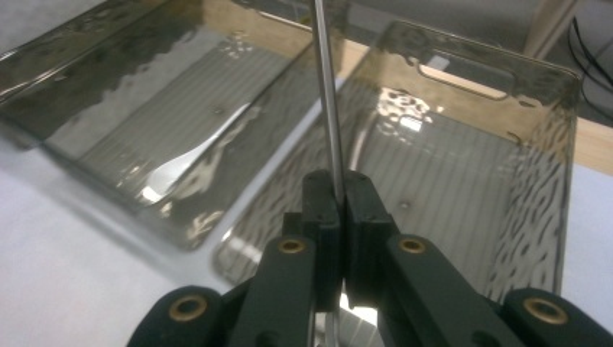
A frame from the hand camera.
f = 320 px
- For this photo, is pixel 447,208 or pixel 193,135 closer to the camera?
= pixel 447,208
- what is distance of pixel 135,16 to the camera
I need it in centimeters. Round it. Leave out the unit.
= 32
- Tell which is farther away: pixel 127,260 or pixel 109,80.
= pixel 109,80
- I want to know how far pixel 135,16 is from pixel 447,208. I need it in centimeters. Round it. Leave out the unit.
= 35
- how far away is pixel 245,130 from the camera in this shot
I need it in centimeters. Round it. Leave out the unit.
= 22
